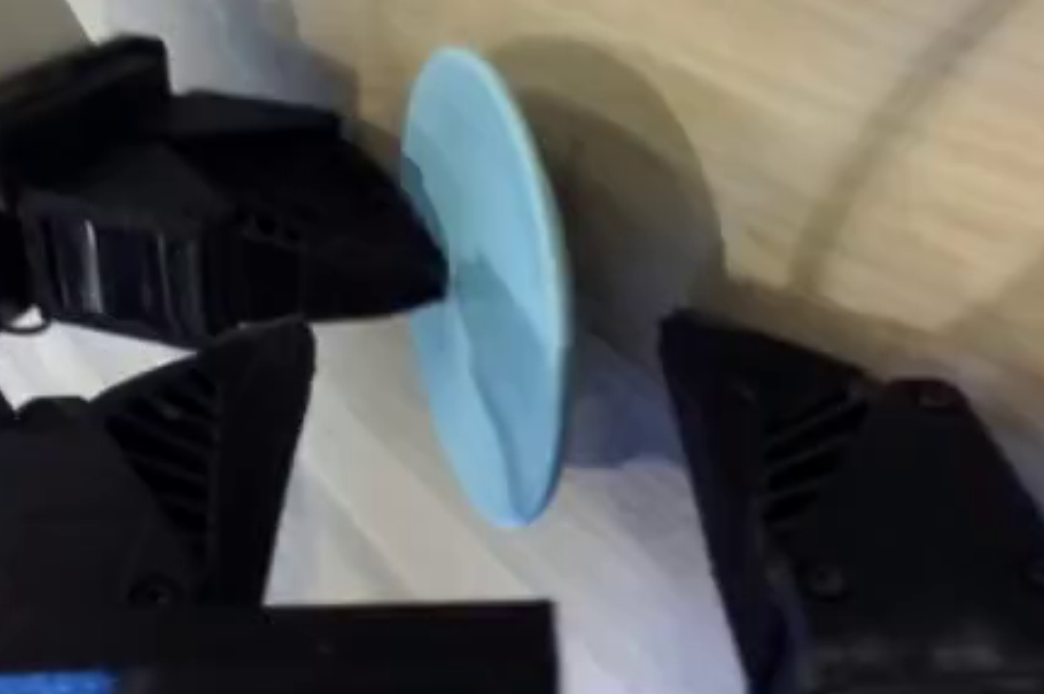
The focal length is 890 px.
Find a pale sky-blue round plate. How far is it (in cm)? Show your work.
Position in the image: (494, 333)
Endpoints: (474, 55), (504, 524)
Size in pixels = sqrt((504 - 474)^2 + (524 - 55)^2) = 470 px
Actual size: about 11.0 cm
Distance = focal length * actual size / size in pixels = 890 * 11.0 / 470 = 20.8 cm
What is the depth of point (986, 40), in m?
0.151
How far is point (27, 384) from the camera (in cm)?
59.7
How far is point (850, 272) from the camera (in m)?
0.177
